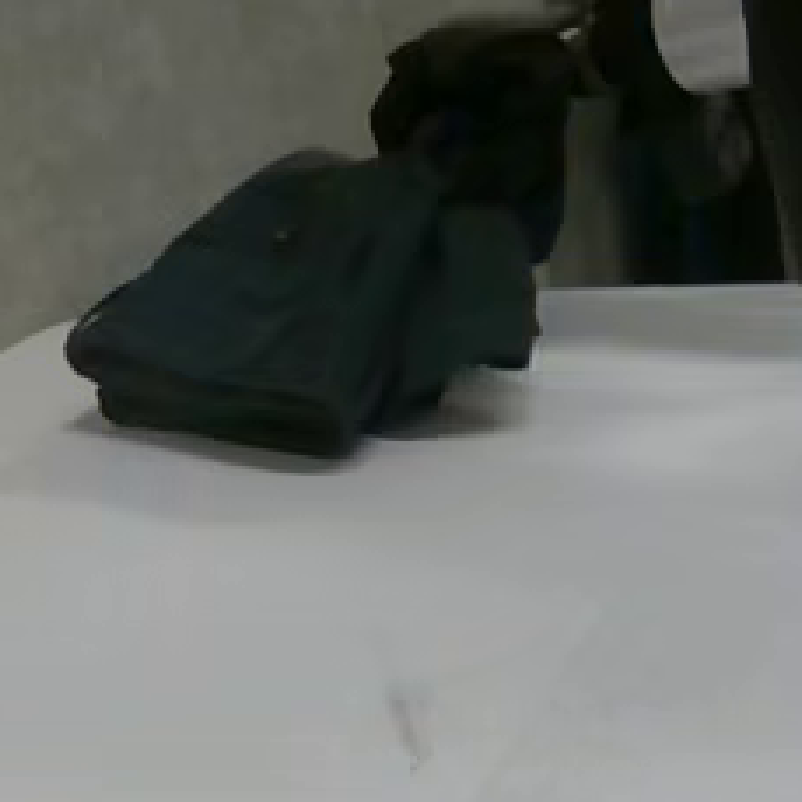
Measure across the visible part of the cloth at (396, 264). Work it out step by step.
Physical size ≈ 23.0 cm
Edge pixels: (195, 434), (562, 125)
Apparent size = sqrt((562 - 195)^2 + (434 - 125)^2) = 480 px
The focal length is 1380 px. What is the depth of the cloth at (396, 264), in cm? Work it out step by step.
Depth = focal length * physical size / apparent size = 1380 * 23.0 / 480 = 66.1 cm
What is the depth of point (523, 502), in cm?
54.3
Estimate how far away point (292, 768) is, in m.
0.41
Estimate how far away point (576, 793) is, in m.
0.37
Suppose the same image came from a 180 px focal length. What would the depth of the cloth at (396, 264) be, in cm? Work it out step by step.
Depth = focal length * physical size / apparent size = 180 * 23.0 / 480 = 8.6 cm
